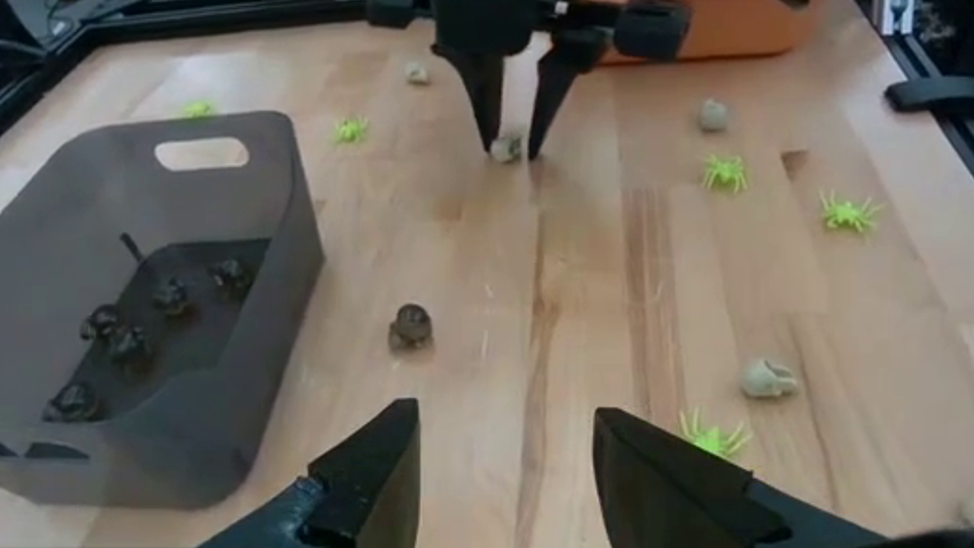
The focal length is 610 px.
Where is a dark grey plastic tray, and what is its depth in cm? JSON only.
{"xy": [119, 222], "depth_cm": 36.5}
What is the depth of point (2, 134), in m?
0.549
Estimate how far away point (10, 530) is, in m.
0.274
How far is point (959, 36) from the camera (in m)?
0.525
